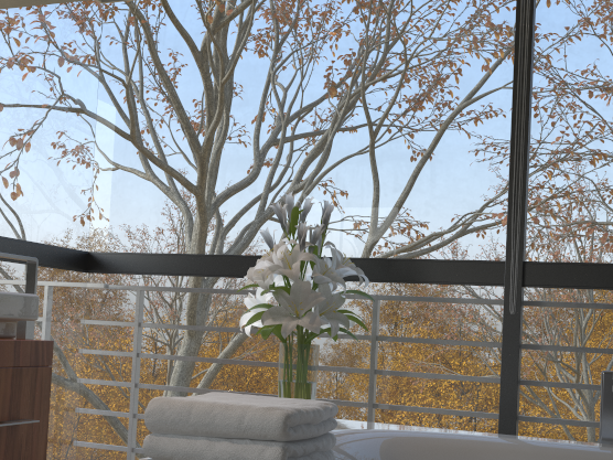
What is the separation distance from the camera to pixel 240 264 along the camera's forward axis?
4.00 meters

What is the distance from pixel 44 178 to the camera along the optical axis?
626 cm

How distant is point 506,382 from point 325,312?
2.45 feet

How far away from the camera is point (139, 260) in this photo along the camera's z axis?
4152 millimetres

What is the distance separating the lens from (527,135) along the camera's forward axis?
3.68 m

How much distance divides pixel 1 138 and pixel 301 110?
14092 millimetres

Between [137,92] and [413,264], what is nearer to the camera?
[413,264]

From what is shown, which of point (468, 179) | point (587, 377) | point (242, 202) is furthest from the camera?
point (587, 377)

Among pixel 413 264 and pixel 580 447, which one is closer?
pixel 580 447

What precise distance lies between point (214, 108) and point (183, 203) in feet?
8.82

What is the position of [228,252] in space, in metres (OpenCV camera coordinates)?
(-1.46, 0.41, 18.30)

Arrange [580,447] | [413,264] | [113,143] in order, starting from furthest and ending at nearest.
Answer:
[113,143] > [413,264] > [580,447]

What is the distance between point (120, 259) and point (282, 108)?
1564 centimetres

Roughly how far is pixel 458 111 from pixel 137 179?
30.3 feet

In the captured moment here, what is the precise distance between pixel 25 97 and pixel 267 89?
1272 centimetres

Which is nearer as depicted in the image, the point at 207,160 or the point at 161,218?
the point at 161,218

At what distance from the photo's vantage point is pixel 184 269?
4.08 m

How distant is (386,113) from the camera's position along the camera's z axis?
16.2m

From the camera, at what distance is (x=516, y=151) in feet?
12.1

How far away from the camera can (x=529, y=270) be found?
3641 mm

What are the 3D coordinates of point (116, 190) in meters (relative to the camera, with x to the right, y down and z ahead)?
(-1.35, -0.28, 6.87)

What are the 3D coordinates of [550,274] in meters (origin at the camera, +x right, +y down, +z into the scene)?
(0.87, 0.16, 3.62)

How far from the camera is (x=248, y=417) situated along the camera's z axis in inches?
73.4
